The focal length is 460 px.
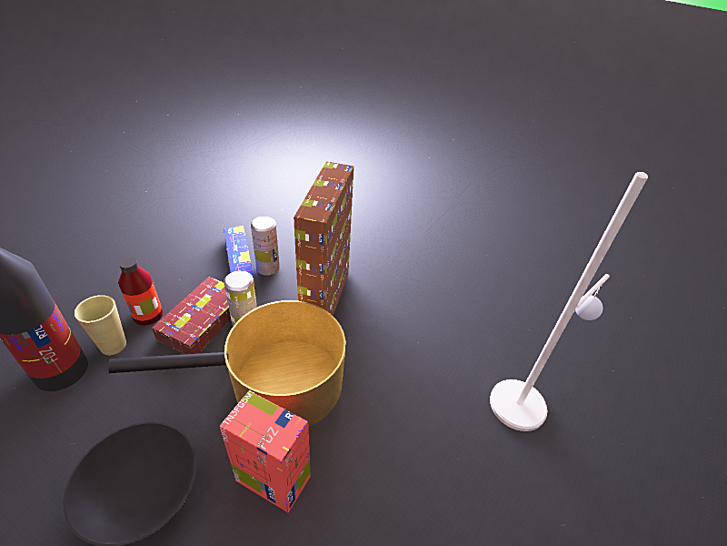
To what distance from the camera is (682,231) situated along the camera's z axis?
50.35 inches

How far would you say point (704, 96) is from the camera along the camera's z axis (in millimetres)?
2087

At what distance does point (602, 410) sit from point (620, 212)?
46.3 cm

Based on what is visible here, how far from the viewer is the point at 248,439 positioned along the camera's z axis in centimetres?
58.1

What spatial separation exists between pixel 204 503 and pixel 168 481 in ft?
0.223

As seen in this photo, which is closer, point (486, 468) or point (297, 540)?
point (297, 540)

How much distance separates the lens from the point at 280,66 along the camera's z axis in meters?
2.032

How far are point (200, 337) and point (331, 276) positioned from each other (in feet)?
0.895

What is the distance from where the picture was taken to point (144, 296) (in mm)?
873

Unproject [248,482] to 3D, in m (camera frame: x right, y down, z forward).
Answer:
(-0.172, 0.313, 0.682)

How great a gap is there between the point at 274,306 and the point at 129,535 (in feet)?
1.307

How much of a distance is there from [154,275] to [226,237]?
0.588 ft

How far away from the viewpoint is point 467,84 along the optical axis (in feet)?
6.611

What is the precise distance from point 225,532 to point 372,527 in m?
0.211

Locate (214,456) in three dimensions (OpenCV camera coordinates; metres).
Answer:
(-0.241, 0.295, 0.734)

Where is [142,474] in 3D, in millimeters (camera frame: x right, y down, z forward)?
(-341, 310, 703)

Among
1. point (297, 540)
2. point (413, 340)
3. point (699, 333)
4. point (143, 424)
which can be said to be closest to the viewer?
point (297, 540)

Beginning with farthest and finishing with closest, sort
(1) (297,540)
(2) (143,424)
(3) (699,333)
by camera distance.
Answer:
(3) (699,333) > (2) (143,424) > (1) (297,540)

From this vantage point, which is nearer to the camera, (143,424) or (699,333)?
(143,424)

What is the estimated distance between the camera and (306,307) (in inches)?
33.10

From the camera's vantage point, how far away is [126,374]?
83.5cm

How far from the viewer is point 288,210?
1239 mm

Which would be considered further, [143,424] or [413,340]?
[413,340]
